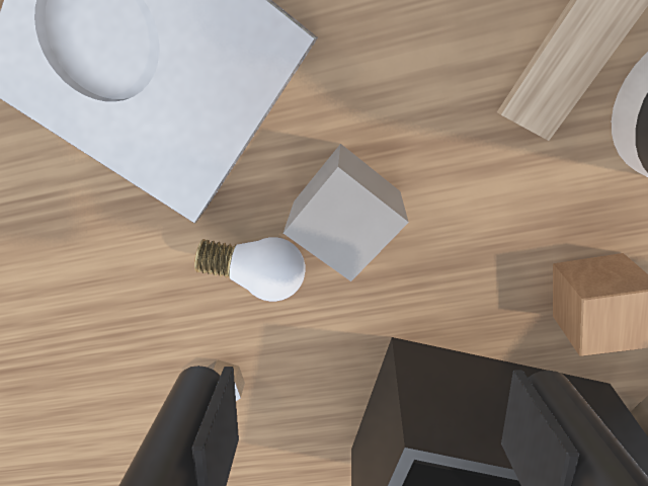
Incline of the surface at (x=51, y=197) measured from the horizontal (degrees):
0°
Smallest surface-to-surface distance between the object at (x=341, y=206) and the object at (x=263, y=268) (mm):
11 millimetres
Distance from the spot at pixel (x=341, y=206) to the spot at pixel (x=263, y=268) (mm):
41 millimetres
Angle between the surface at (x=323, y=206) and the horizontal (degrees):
0°
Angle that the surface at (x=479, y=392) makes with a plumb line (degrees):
0°
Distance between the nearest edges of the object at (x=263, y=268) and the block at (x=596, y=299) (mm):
101 millimetres
